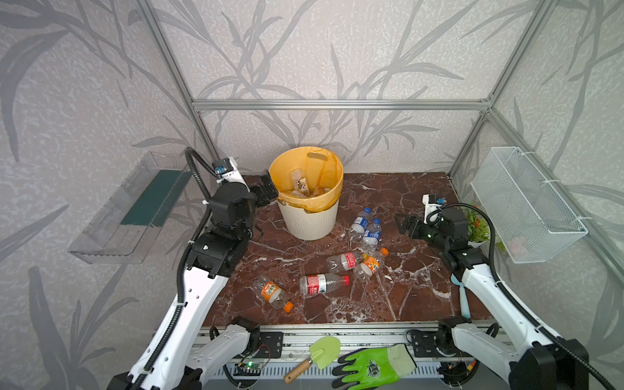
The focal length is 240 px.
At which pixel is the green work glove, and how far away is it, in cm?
(365, 368), 69.7 cm
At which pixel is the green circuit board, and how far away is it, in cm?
(248, 366), 71.9 cm
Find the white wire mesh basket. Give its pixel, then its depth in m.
(539, 229), 0.619 m
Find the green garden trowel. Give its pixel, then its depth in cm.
(323, 351), 73.2 cm
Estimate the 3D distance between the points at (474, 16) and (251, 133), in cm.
92.2
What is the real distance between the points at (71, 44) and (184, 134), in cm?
42.9
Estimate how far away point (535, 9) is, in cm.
74.0
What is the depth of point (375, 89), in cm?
93.6
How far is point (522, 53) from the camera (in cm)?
80.5
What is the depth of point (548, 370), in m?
0.382
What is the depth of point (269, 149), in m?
1.160
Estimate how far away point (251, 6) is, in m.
0.733
